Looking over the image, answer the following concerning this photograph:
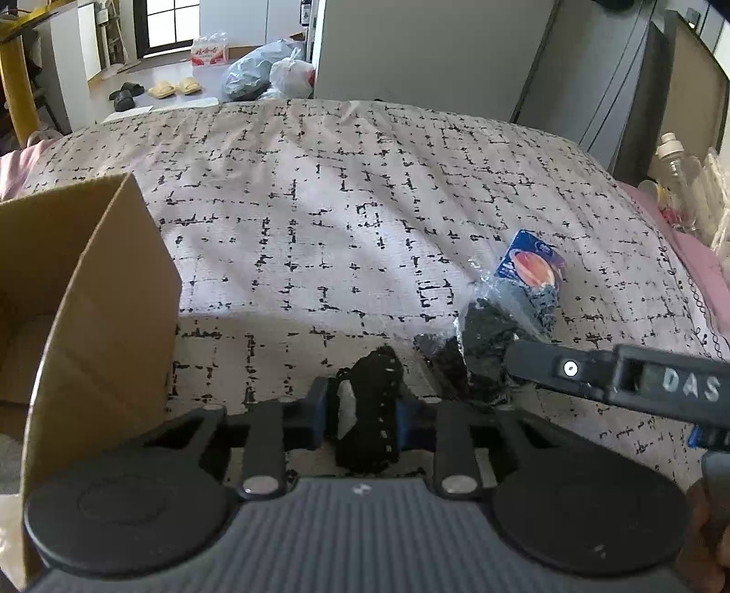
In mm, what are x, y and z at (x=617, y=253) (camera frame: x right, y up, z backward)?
(283, 58, -294)

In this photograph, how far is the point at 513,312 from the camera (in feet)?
0.64

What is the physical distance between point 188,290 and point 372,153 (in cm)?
23.0

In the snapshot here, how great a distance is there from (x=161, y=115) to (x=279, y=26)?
213.2 centimetres

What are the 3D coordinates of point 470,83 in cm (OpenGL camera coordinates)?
(46.5, 95.0, -117.2)

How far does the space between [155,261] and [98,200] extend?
0.140ft

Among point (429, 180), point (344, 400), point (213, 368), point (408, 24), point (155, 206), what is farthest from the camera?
point (408, 24)

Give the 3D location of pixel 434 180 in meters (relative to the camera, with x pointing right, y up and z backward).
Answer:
(0.070, 0.119, -0.305)

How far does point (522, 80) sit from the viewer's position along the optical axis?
1146mm

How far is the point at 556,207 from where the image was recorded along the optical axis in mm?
321

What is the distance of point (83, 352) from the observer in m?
0.08

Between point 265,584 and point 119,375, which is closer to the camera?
point 265,584

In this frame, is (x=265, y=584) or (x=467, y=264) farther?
(x=467, y=264)

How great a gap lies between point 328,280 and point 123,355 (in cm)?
14.0

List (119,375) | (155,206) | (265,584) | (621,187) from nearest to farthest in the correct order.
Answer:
(265,584) < (119,375) < (155,206) < (621,187)

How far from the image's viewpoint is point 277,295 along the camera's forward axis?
8.19 inches

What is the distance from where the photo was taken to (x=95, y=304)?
88 mm

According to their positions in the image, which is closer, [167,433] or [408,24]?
[167,433]

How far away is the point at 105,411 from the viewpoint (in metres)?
0.09

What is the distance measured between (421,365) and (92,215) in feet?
0.63

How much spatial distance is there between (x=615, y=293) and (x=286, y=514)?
13.40 inches

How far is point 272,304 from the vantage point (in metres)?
0.20

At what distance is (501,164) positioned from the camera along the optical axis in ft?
1.17
